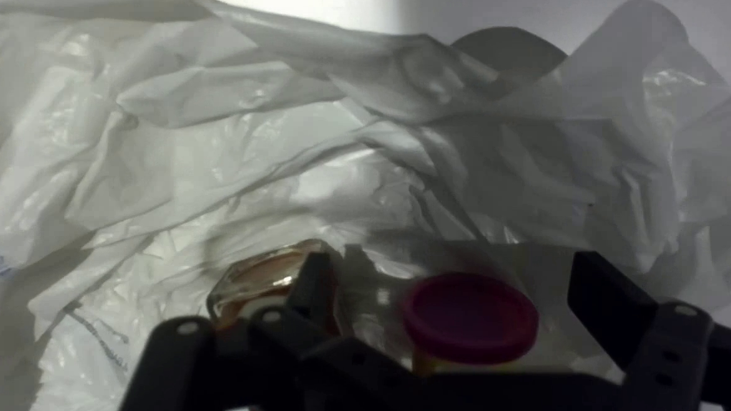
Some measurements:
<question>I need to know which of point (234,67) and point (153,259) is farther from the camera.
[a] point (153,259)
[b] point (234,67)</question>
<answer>[a]</answer>
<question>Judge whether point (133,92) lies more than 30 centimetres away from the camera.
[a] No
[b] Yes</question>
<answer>[a]</answer>
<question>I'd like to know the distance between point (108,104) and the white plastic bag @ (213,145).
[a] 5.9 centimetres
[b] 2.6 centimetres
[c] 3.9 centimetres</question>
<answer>[c]</answer>
